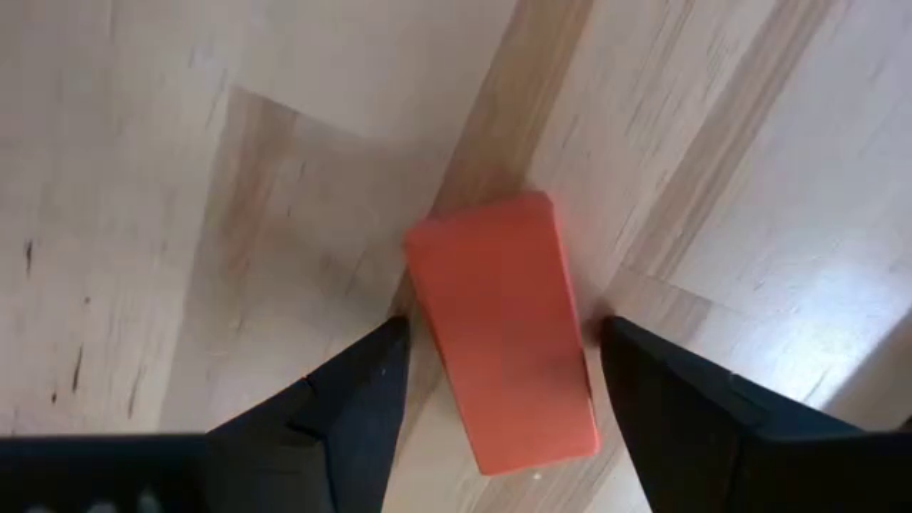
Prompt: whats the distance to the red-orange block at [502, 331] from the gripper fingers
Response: The gap is 1.7 cm.

